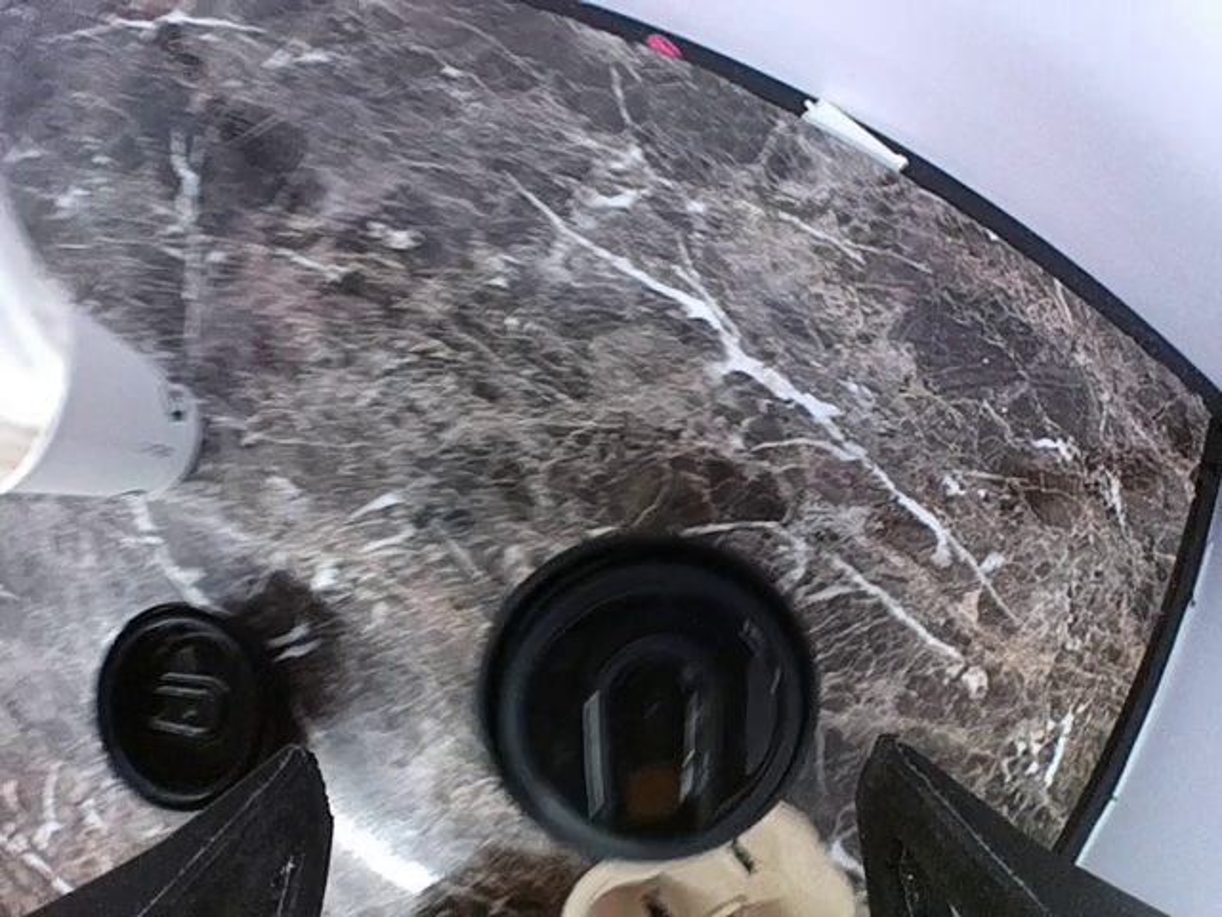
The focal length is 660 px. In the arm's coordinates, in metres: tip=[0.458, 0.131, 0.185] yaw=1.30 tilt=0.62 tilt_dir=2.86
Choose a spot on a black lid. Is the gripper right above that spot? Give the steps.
Black lid: at (646, 688)
Going straight down, the gripper lands at: (595, 721)
Gap right in the picture: about 0.012 m
Gap up in the picture: about 0.008 m
Picture right, in the arm's axes = (cos(yaw), sin(yaw)) = (cos(1.30), sin(1.30)) = (0.267, 0.964)
Picture up, in the arm's axes = (-sin(yaw), cos(yaw)) = (-0.964, 0.267)
Move = gap right * picture right + gap up * picture up = 0.012 * (0.267, 0.964) + 0.008 * (-0.964, 0.267) = (-0.005, 0.014) m
Target = tip + move = (0.458, 0.131) + (-0.005, 0.014) = (0.453, 0.145) m
Distance to move = sqrt((-0.005)^2 + 0.014^2) = 0.015 m
Lined up (within 0.02 m)? 0.015 < 0.02, so yes
